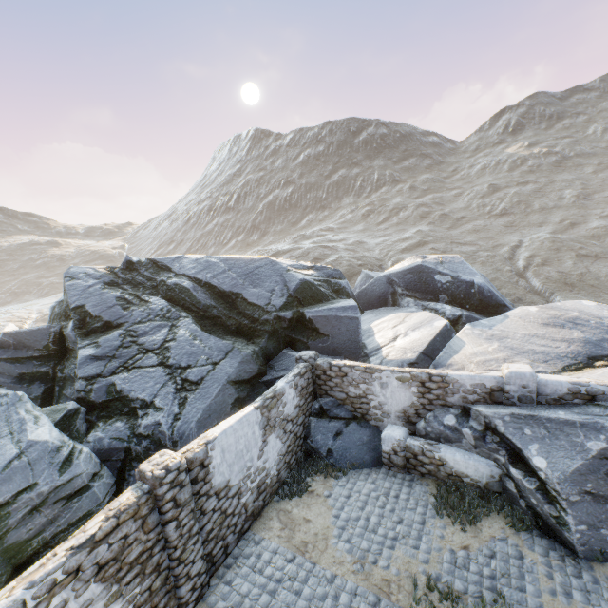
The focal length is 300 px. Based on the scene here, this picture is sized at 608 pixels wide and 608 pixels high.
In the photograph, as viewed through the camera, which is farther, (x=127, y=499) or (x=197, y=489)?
(x=197, y=489)

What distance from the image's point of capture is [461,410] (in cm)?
896

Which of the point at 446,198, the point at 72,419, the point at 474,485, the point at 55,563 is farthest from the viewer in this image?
the point at 446,198

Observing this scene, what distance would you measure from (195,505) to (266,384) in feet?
18.7

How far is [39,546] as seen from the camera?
289 inches

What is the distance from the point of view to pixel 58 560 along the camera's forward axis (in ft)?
14.6

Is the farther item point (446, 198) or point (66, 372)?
point (446, 198)

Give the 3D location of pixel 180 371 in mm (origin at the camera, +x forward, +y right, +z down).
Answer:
(10602, -4290, 2369)

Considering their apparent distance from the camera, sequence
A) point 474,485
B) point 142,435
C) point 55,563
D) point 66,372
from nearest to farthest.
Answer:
point 55,563 → point 474,485 → point 142,435 → point 66,372

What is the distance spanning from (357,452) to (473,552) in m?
3.77

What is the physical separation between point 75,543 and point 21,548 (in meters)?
4.32

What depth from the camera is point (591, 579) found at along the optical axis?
6.08 m

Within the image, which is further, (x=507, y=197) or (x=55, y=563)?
(x=507, y=197)

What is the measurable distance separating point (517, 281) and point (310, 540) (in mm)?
30960

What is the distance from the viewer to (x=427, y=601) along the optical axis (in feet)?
19.5

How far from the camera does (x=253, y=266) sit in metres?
15.4

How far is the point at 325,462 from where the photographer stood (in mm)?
9844

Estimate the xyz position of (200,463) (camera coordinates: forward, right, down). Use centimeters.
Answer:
(657, -223, 344)

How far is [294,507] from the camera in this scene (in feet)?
27.8

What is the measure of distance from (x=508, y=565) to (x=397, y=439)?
135 inches

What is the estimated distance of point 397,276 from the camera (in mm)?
18422

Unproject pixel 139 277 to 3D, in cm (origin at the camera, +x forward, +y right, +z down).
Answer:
(1510, -819, -130)

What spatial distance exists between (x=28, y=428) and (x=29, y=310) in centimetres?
8499
